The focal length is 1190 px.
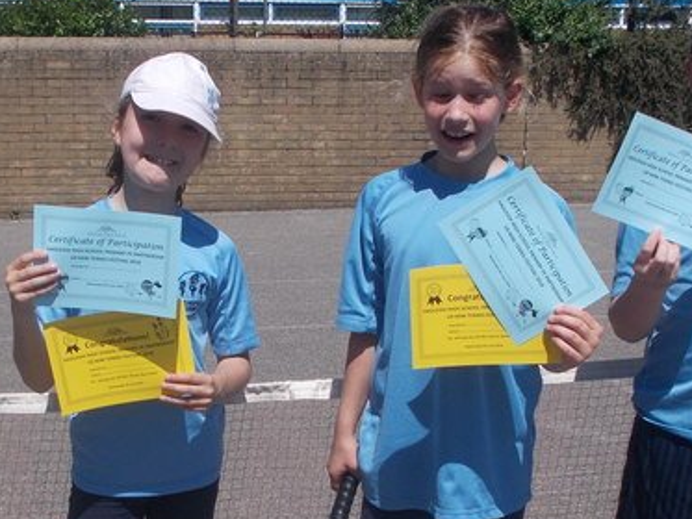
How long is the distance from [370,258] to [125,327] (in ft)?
1.80

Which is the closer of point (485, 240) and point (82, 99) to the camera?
point (485, 240)

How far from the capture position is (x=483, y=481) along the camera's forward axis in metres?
2.51

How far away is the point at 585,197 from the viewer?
561 inches

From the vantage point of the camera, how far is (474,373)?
252 centimetres

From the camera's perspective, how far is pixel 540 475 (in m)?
4.95

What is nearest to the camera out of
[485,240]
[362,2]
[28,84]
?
[485,240]

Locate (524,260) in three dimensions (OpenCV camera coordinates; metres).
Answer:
(0.35, 0.00, 2.39)

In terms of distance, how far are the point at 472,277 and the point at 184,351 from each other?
617 millimetres

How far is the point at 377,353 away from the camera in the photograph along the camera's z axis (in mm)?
2618

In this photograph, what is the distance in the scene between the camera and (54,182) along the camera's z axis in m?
12.8

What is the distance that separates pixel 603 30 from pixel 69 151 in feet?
20.6

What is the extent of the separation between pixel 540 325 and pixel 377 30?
13129 millimetres

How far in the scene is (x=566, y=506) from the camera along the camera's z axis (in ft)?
15.4

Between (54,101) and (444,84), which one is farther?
(54,101)

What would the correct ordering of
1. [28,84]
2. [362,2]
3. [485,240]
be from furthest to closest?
[362,2] > [28,84] > [485,240]

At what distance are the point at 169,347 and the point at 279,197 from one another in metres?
10.9

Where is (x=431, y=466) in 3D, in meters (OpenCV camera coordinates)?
(0.18, 0.44, 2.52)

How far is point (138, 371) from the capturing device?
243 cm

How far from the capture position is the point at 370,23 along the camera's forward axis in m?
16.1

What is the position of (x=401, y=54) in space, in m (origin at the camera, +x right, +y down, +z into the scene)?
(0.60, -2.24, 13.40)

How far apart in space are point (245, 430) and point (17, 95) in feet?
26.6

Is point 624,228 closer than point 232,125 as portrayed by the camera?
Yes
